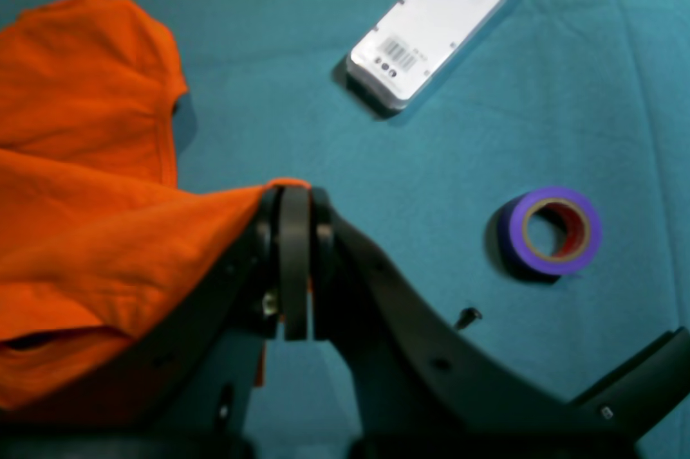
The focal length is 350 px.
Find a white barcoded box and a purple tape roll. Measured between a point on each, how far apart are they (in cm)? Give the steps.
White barcoded box: at (404, 50), depth ≈ 21.2 cm
Purple tape roll: at (559, 200), depth ≈ 20.5 cm
Gap across the image ≈ 12.7 cm
Depth gap = 21.2 - 20.5 = 0.7 cm
Distance = √(gap across the image² + depth gap²) = √(12.7² + 0.7²) = 12.7 cm
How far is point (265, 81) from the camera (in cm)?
23.1
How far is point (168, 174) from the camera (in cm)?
22.6
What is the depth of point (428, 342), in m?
0.061
